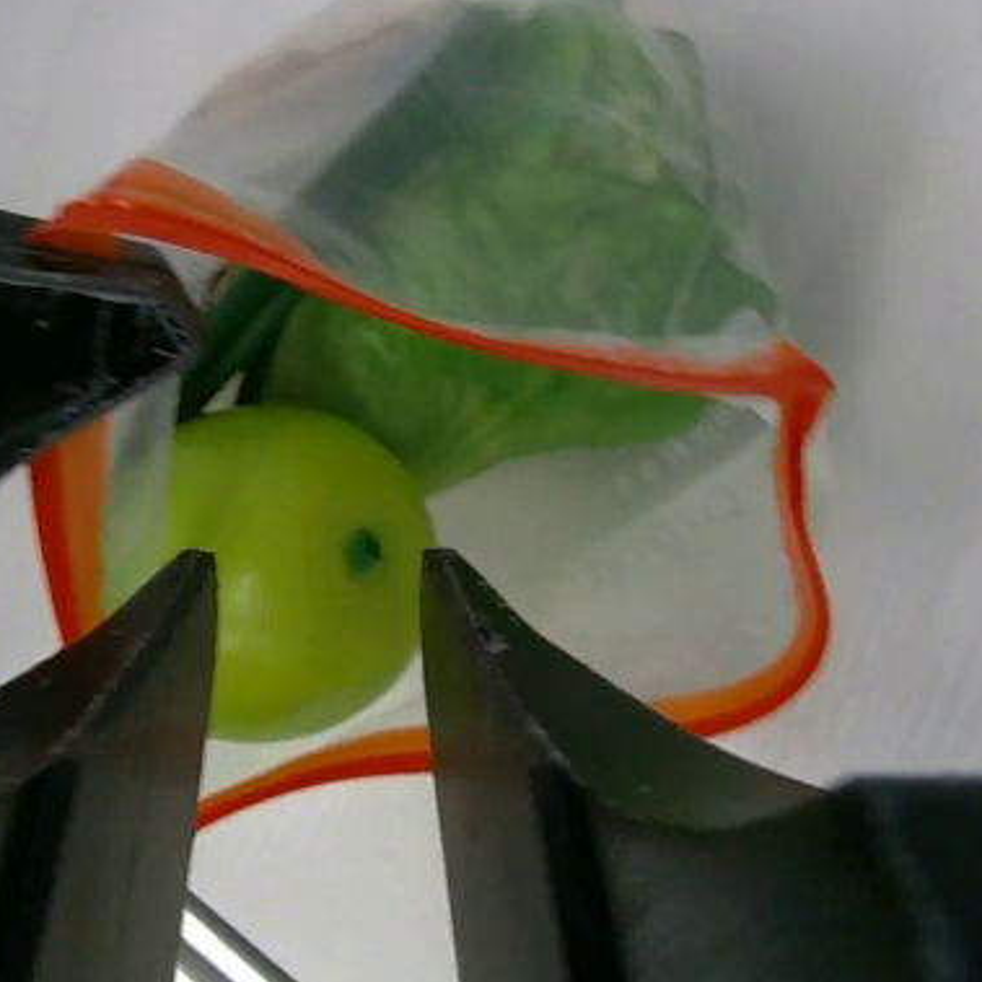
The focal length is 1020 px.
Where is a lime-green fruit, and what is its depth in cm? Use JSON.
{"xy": [291, 620], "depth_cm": 19.5}
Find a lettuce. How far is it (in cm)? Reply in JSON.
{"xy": [524, 242], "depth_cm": 18.8}
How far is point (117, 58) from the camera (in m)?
0.447
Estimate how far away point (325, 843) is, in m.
0.332
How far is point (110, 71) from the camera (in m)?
0.448
